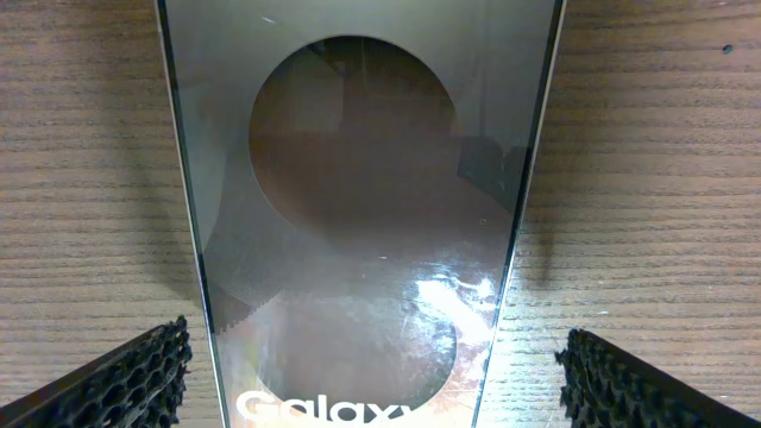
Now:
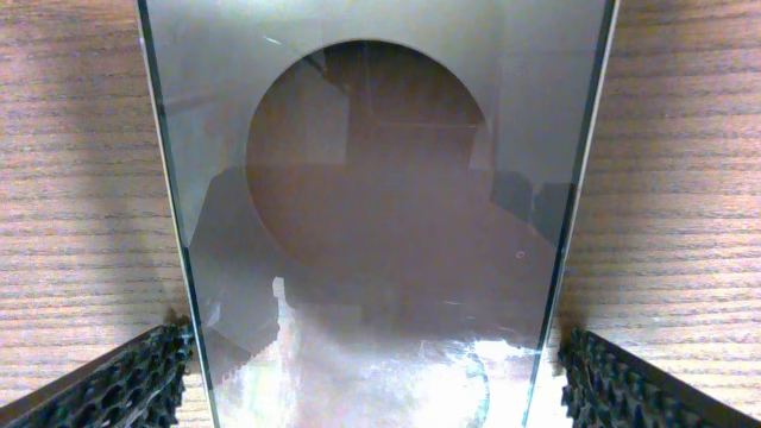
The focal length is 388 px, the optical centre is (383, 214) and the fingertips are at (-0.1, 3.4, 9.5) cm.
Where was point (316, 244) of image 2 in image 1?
[309, 208]
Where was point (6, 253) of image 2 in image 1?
[28, 217]
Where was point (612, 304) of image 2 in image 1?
[564, 269]
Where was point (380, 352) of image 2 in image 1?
[362, 307]
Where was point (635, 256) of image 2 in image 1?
[583, 226]
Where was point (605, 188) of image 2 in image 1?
[558, 167]
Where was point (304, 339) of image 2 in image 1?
[298, 294]
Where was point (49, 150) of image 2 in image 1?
[70, 124]
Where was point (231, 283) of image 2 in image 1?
[234, 246]
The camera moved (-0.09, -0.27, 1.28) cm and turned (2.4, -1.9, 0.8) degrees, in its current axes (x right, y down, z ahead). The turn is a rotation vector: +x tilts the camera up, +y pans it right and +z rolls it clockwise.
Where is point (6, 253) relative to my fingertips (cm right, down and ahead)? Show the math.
Same point in image 1: (28, 217)
Lens distortion: small
Without the rotation = (28, 217) rotated by (-2.4, 1.9, -0.8) degrees = (51, 238)
Disparity in x = 51 - 6 = 45 px
Pixels from centre = 51 - 383 = -332 px
Depth = (focal length * move right - pixels from centre * move ahead) / disparity = (388 * (-0.09) - (-332) * 1.28) / 45 = (-34.92 - (-424.96)) / 45 = 390.04 / 45 = 8.7 cm
Right of the camera = (x - centre x) * depth / focal length = (6 - 383) * 8.7 / 388 = -8.5 cm
Down from the camera = (y - centre y) * depth / focal length = (253 - 214) * 8.7 / 388 = 0.9 cm
Offset = (right, down, depth) - fingertips = (-8.5, 0.9, 8.7) - (-0.1, 3.4, 9.5) = (-8.4, -2.5, -0.8) cm
Between the fingers? no
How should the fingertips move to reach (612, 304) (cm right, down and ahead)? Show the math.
Same point in image 1: (564, 269)
Lens distortion: small
Without the rotation = (564, 269) rotated by (-2.4, 1.9, -0.8) degrees = (582, 284)
Disparity in x = 582 - 612 = -30 px
Pixels from centre = 582 - 383 = 199 px
Depth = (focal length * move right - pixels from centre * move ahead) / disparity = (388 * (-0.09) - 199 * 1.28) / (-30) = (-34.92 - 254.72) / (-30) = -289.64 / (-30) = 9.7 cm
Right of the camera = (x - centre x) * depth / focal length = (612 - 383) * 9.7 / 388 = 5.7 cm
Down from the camera = (y - centre y) * depth / focal length = (304 - 214) * 9.7 / 388 = 2.2 cm
Offset = (right, down, depth) - fingertips = (5.7, 2.2, 9.7) - (-0.1, 3.4, 9.5) = (5.8, -1.2, 0.2) cm
Between the fingers? no
